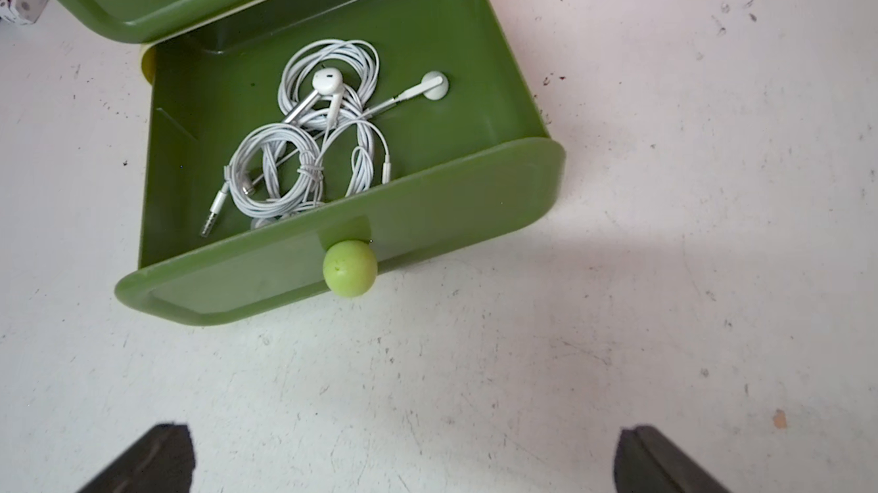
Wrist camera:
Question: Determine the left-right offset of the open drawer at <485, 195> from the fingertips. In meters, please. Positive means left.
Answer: -0.029

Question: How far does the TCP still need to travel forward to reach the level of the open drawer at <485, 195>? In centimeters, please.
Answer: 10.1

